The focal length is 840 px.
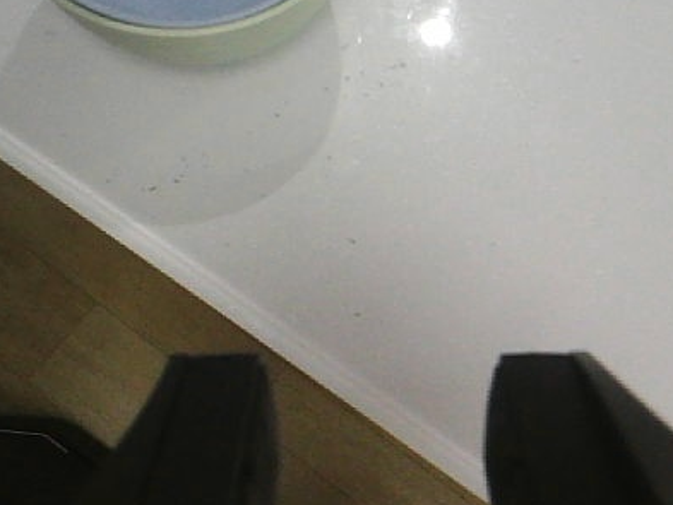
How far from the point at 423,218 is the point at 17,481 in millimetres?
772

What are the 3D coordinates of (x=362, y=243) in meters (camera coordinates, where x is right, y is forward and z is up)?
(0.010, 0.322, 0.003)

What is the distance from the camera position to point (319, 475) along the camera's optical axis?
105.8 centimetres

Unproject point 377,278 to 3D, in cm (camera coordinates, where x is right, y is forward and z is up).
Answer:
(1.6, 31.9, -1.0)

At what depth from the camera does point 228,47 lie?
31.3cm

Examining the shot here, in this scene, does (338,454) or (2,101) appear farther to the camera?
(338,454)

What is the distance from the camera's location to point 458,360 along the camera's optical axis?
1.016 feet

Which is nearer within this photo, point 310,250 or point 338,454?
point 310,250

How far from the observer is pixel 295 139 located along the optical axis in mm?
335

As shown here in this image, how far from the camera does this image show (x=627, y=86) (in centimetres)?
34.6

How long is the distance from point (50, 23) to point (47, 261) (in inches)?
34.07

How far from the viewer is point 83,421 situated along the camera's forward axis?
1100mm

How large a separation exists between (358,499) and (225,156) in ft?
2.614

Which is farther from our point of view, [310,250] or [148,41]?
[310,250]

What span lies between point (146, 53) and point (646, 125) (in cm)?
20.1

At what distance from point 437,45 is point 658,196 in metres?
0.109

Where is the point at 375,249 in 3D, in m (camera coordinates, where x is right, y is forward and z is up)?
(0.015, 0.322, 0.001)

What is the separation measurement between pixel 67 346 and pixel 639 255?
938 millimetres

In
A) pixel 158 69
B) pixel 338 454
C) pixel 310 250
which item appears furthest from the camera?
pixel 338 454

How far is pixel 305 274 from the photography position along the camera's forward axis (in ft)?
1.044

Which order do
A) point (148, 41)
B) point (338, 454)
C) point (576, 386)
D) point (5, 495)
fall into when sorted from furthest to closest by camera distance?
point (338, 454) > point (5, 495) > point (148, 41) > point (576, 386)

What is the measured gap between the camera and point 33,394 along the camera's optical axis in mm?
1110

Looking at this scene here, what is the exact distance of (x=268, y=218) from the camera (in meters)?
0.325
